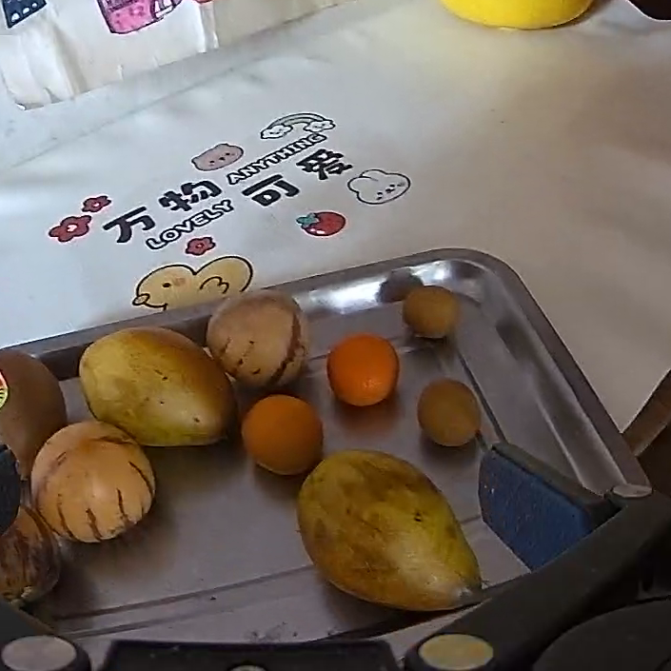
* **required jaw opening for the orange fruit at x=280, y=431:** 1.3 inches.
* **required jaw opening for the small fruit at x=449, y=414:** 1.1 inches.
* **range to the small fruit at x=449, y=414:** 11.5 inches.
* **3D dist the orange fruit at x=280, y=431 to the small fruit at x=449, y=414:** 2.9 inches.
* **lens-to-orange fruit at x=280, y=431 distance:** 11.6 inches.
